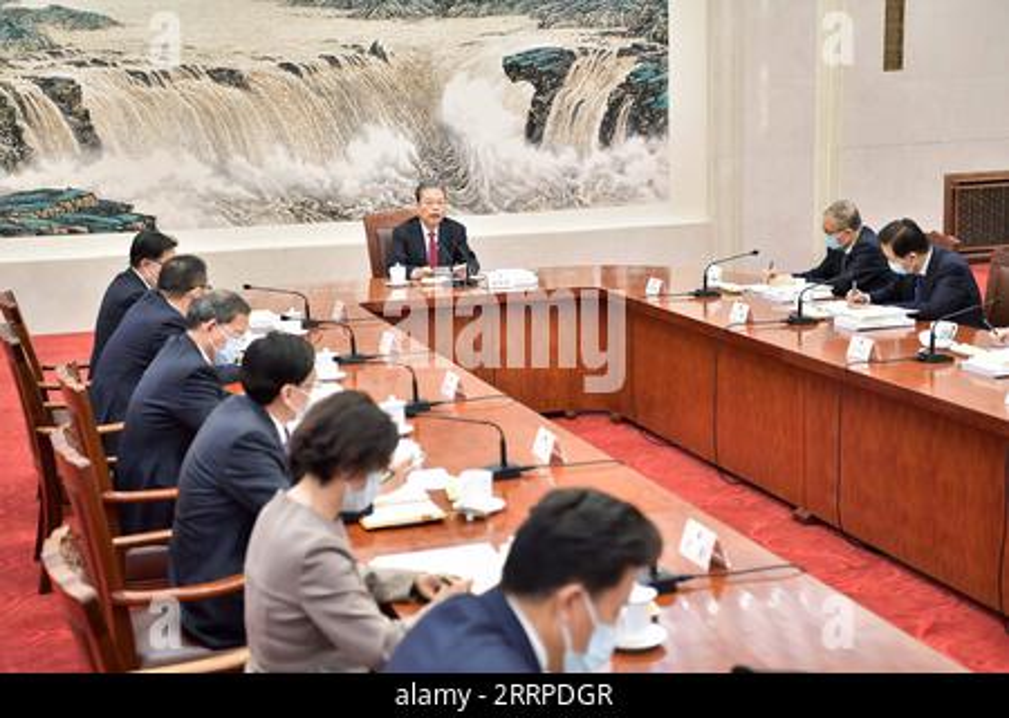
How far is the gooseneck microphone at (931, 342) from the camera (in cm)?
458.6
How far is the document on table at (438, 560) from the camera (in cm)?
281.6
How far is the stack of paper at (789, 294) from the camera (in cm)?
590.2
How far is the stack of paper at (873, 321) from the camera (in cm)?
518.0
